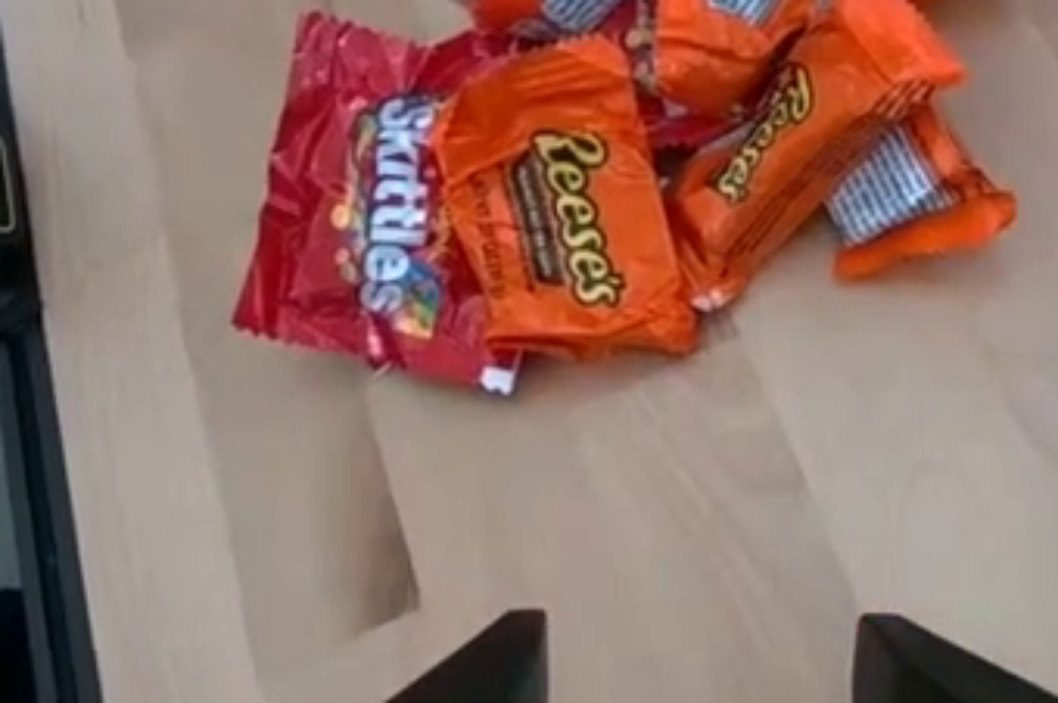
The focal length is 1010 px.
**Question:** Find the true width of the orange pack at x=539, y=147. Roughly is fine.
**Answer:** 5 cm

